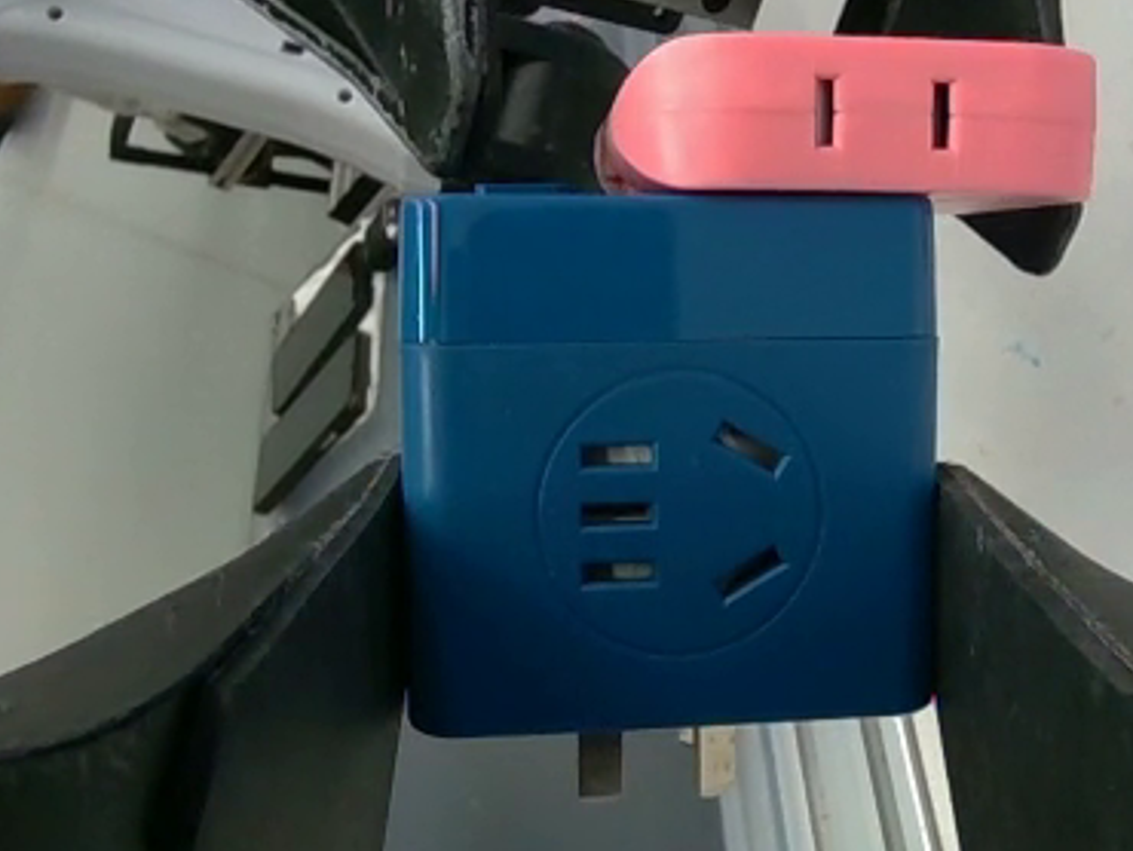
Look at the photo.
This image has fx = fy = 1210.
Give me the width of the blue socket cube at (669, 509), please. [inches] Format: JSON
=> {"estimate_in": 2.2}
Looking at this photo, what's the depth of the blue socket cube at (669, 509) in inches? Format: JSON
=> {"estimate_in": 5.0}
